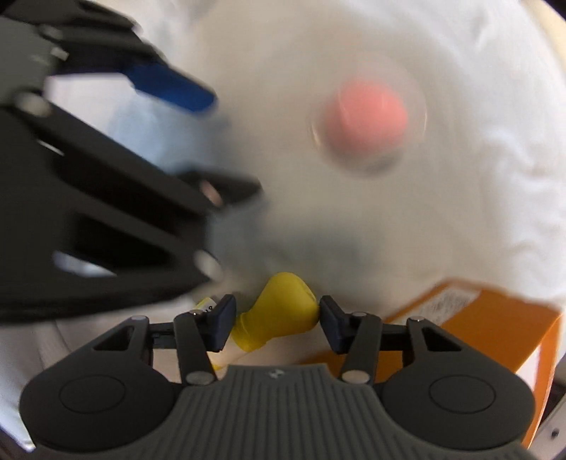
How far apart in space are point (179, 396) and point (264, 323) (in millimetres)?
82

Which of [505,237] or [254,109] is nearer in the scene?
[254,109]

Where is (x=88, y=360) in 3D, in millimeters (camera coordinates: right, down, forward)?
(-51, 34, 52)

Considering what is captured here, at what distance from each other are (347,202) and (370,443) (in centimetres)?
15.8

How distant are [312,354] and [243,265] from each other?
0.260 ft

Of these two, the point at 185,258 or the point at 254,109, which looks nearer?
the point at 185,258

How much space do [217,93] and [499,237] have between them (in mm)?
287

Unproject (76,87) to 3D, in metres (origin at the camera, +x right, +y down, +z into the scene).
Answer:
(-0.174, -0.129, 0.151)

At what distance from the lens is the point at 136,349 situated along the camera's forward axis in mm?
63

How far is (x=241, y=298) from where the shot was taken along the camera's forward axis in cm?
17.0

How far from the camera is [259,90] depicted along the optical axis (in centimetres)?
17.0

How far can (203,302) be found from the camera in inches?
6.36

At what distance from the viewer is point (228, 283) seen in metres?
0.170

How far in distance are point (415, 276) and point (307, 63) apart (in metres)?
0.185

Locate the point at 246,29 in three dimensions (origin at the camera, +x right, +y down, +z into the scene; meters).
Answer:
(-0.026, -0.169, 0.167)

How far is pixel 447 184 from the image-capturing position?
7.44 inches

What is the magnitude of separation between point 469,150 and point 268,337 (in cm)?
23.6

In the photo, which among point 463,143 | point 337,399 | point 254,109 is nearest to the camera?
point 337,399

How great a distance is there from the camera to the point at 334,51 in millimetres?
176

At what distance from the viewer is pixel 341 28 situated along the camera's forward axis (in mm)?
177

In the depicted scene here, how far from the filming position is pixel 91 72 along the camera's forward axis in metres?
0.077

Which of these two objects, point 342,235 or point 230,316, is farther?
point 342,235

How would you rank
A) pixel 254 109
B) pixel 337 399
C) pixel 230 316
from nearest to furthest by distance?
pixel 337 399
pixel 230 316
pixel 254 109
